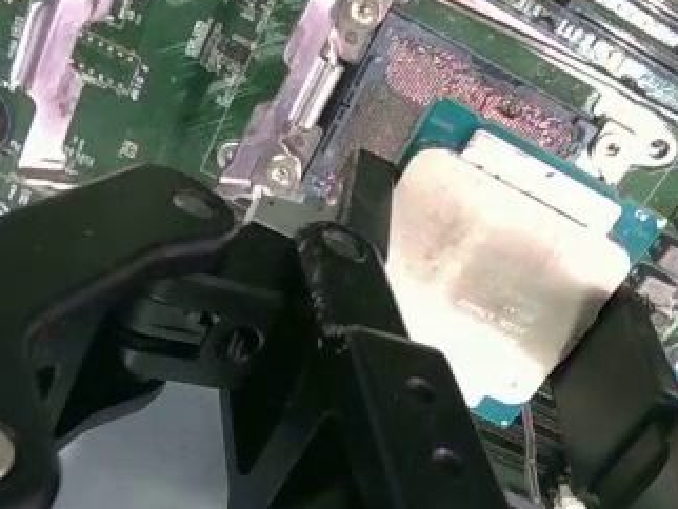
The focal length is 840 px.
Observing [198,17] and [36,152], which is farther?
[198,17]

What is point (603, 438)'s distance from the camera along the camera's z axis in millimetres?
130

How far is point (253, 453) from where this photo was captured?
103 mm

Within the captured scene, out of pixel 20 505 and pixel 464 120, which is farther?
pixel 464 120

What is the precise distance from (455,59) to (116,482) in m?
0.136

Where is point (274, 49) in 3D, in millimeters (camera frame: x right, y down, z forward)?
(-15, -50, 210)

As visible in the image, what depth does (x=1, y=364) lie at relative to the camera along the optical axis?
2.89 inches

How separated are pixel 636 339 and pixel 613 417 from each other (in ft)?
0.045

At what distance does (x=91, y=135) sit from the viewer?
0.226m

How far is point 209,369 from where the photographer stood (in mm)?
107

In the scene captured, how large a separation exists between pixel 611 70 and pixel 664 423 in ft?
0.356

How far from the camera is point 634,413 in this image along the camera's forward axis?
125 millimetres

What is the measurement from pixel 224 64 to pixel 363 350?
140 mm

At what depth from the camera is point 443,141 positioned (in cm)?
13.5

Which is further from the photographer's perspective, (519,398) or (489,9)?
(489,9)

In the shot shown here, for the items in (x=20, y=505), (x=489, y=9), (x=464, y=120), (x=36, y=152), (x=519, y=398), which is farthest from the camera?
(x=489, y=9)

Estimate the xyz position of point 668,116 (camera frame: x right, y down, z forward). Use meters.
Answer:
(0.083, -0.035, 0.205)

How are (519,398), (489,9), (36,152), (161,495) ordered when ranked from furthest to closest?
(161,495) > (489,9) > (36,152) > (519,398)

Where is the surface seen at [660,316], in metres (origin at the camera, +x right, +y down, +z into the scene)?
(0.092, 0.018, 0.231)

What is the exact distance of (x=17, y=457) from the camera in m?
0.066

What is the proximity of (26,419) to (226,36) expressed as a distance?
0.510ft

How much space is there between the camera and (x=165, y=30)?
0.692 feet

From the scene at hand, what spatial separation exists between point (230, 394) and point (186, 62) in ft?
0.406
